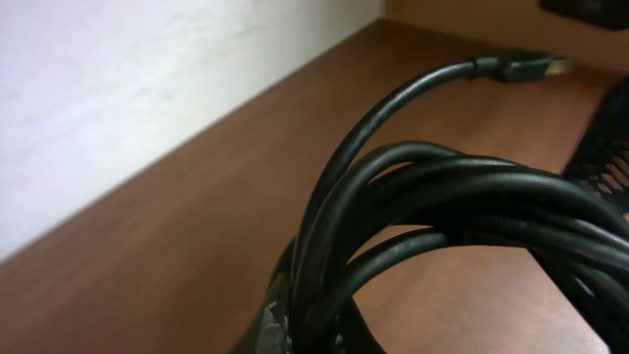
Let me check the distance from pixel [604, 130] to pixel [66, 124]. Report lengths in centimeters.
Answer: Just about 59.4 cm.
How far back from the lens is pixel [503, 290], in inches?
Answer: 14.6 in.
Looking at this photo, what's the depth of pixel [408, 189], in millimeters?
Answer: 82 mm or so.
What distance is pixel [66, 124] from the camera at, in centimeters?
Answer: Looks like 46.2 cm.
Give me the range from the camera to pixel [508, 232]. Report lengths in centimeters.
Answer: Maybe 8.4 cm.
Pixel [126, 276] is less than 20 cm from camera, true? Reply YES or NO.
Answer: NO
